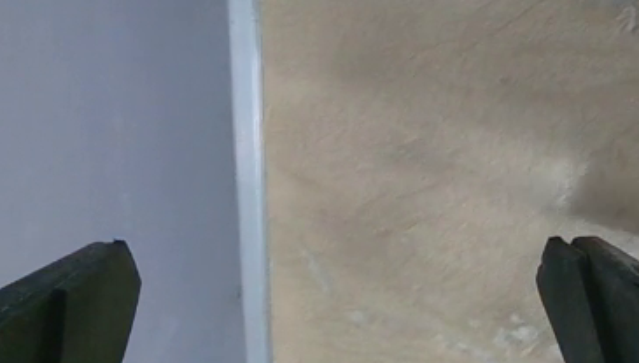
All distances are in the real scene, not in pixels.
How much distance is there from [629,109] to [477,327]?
69 millimetres

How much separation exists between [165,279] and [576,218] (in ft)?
0.45

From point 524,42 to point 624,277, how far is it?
5.5cm

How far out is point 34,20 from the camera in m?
0.18

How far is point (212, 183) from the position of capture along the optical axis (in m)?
0.22

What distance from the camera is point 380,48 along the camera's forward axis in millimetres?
167

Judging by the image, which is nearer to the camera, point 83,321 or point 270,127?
point 83,321

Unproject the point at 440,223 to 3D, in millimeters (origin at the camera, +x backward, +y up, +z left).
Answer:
(-178, -10, -29)

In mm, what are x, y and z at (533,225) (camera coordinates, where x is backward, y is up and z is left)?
(-165, -10, -48)

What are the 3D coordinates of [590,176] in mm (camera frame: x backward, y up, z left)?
(-153, 1, -57)

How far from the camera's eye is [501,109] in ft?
0.52

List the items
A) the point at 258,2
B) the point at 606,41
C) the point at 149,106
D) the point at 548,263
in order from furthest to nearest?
the point at 149,106, the point at 258,2, the point at 548,263, the point at 606,41

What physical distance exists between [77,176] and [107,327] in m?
0.08

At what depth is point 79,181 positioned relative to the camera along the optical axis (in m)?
0.21

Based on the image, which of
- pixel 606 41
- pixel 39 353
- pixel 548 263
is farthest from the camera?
pixel 548 263

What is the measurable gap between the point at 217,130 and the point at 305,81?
37 millimetres

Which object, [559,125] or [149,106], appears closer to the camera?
[559,125]

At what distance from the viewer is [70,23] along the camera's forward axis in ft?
0.63

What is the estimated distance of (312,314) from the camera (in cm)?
21.5

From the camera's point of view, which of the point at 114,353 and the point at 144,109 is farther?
the point at 144,109

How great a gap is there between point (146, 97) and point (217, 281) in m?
0.06

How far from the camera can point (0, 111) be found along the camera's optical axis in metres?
0.18

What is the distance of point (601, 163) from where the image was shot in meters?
0.15
